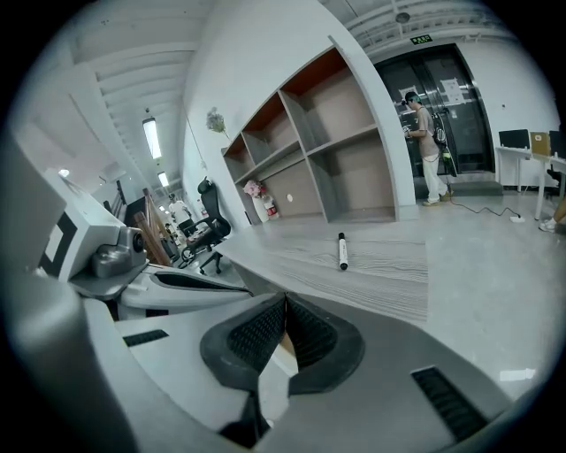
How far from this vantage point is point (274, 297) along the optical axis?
0.097m

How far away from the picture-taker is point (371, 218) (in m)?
0.404

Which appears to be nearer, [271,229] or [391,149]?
[391,149]

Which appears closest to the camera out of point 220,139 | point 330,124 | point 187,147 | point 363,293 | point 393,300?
point 393,300

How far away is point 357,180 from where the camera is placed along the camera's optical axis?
1.566 feet

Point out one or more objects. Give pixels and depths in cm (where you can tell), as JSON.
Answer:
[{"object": "marker", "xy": [342, 251], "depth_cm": 29.7}, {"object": "person", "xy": [431, 156]}]

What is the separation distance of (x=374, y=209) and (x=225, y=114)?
3.942 feet

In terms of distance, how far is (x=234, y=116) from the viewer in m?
0.750

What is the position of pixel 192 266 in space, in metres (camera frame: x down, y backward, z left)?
(0.695, -2.046, 1.668)

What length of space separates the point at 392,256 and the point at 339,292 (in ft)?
0.449

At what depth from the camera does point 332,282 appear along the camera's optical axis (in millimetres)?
240

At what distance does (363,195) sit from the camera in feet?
1.602

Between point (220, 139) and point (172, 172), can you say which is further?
point (172, 172)

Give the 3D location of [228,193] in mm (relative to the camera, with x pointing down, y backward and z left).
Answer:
(-382, -1391, 638)

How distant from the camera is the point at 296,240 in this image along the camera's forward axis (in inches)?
18.76

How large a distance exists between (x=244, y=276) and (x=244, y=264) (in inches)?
19.74

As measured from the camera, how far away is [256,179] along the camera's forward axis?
2.852ft

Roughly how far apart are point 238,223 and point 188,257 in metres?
1.816
